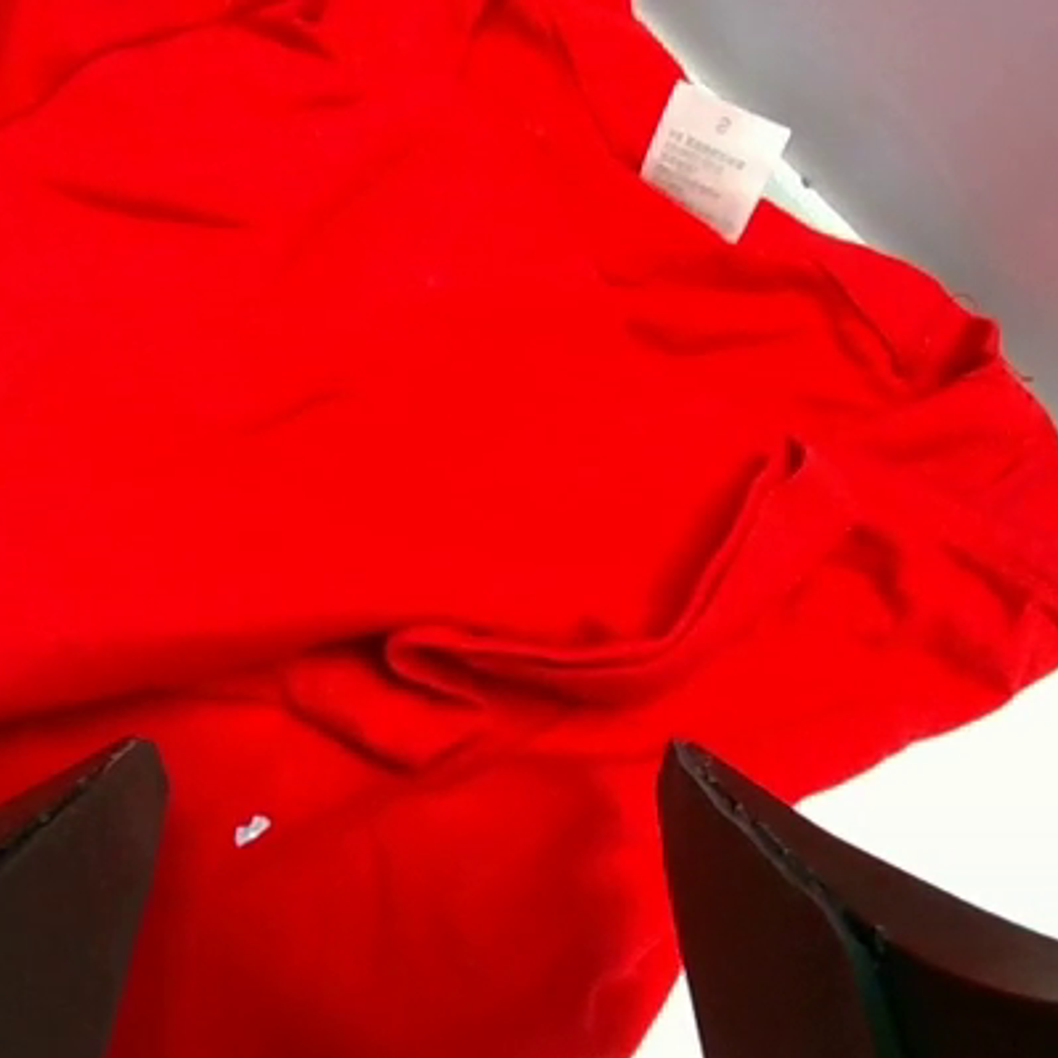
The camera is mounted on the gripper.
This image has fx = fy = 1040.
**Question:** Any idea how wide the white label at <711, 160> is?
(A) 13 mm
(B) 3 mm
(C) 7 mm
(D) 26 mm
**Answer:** (D) 26 mm

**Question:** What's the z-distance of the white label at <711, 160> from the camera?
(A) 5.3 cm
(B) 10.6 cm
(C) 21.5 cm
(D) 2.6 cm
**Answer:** (C) 21.5 cm

